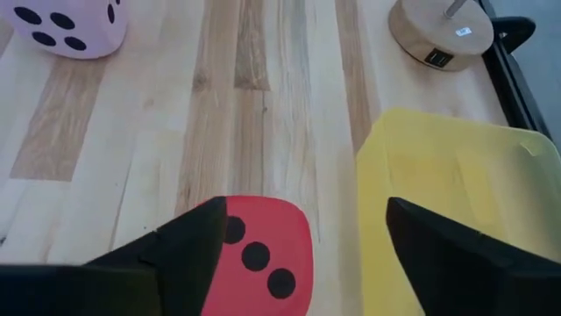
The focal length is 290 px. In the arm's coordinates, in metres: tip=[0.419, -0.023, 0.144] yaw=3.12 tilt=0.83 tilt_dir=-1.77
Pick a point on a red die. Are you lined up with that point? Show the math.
Red die: at (264, 275)
Spot straight below the gripper: (274, 241)
Gap right in the image ≈ -0.006 m
Gap up in the image ≈ -0.019 m
Image right, in the arm's axes = (cos(yaw), sin(yaw)) = (cos(3.12), sin(3.12)) = (-1.000, 0.022)
Image up, in the arm's axes = (-sin(yaw), cos(yaw)) = (-0.022, -1.000)
Move = gap right · image right + gap up · image up = -0.006 · (-1.000, 0.022) + (-0.019) · (-0.022, -1.000) = (0.006, 0.019) m
Goal = tip + move = (0.419, -0.023) + (0.006, 0.019) = (0.425, -0.004) m
Length of the move = √(0.006² + 0.019²) = 0.01992 m
Lined up (within 0.02 m)? 0.01992 < 0.02, so yes
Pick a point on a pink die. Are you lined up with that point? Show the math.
Pink die: at (76, 27)
Spot straight below the gripper: (274, 241)
Gap right in the image ≈ -0.177 m
Gap up in the image ≈ 0.183 m
Image right, in the arm's axes = (cos(yaw), sin(yaw)) = (cos(3.12), sin(3.12)) = (-1.000, 0.022)
Image up, in the arm's axes = (-sin(yaw), cos(yaw)) = (-0.022, -1.000)
Move = gap right · image right + gap up · image up = -0.177 · (-1.000, 0.022) + 0.183 · (-0.022, -1.000) = (0.173, -0.187) m
Goal = tip + move = (0.419, -0.023) + (0.173, -0.187) = (0.592, -0.210) m
Length of the move = √(0.173² + (-0.187)²) = 0.255 m
Lined up (within 0.02 m)? 0.255 ≥ 0.02, so no
